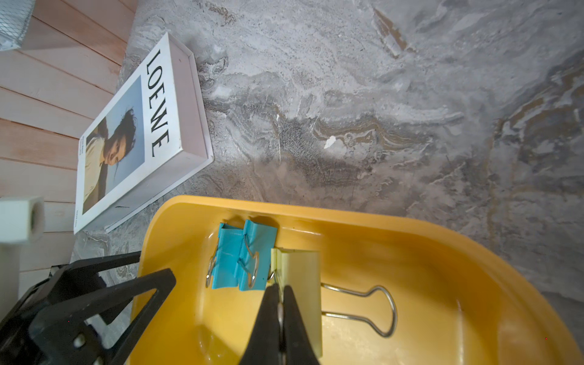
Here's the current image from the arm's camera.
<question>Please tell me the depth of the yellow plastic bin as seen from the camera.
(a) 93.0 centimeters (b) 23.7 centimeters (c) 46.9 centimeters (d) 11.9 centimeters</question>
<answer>(d)</answer>
